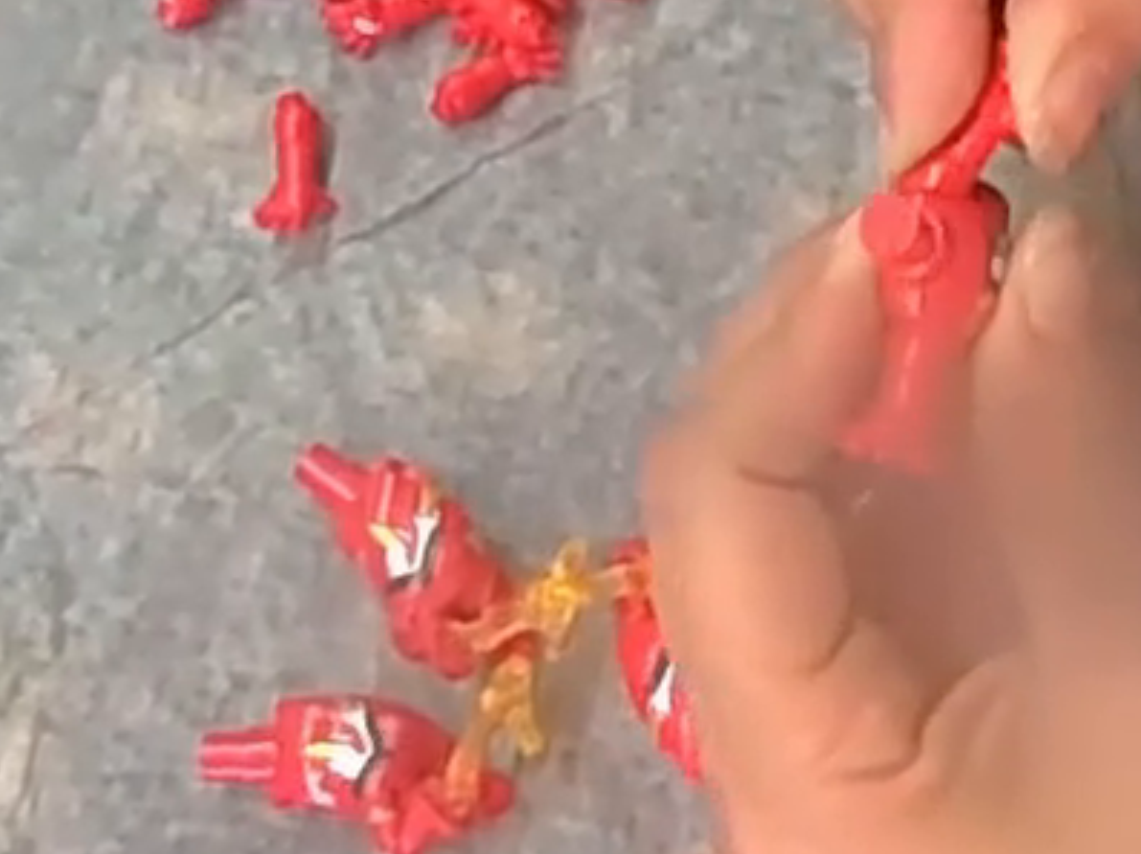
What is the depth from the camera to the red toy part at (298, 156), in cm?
32.2
